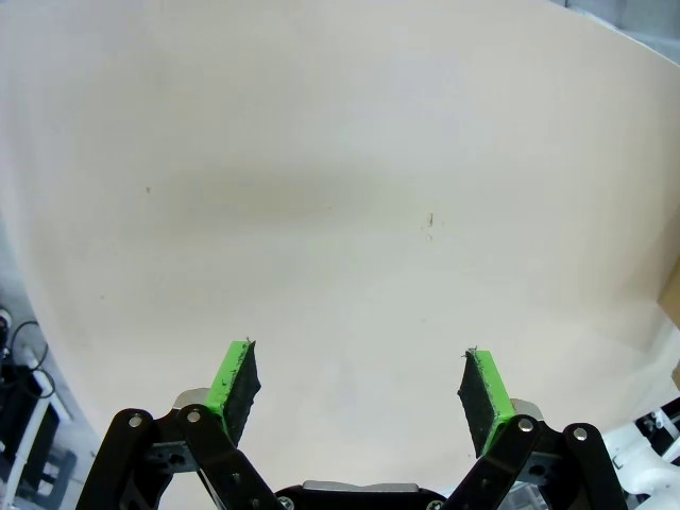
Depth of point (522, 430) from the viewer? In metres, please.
0.091

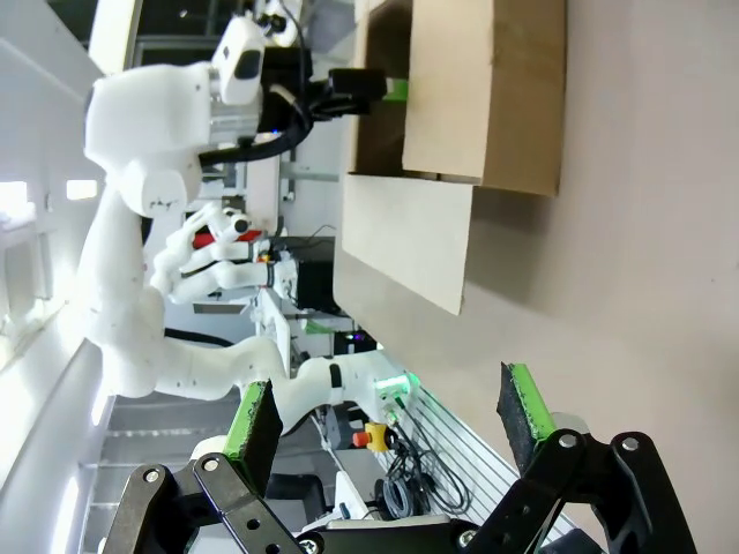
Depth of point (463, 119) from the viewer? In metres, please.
0.361

